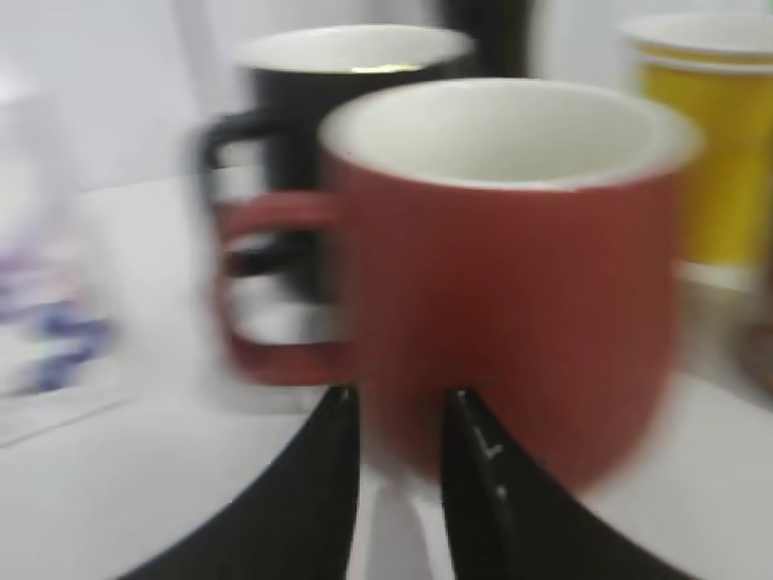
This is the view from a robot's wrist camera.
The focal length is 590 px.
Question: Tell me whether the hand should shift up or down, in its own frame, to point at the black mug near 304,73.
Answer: up

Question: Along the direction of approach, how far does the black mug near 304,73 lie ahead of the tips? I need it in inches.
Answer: approx. 3.6 inches

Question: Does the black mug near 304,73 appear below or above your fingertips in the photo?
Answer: above

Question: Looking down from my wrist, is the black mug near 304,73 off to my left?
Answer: yes

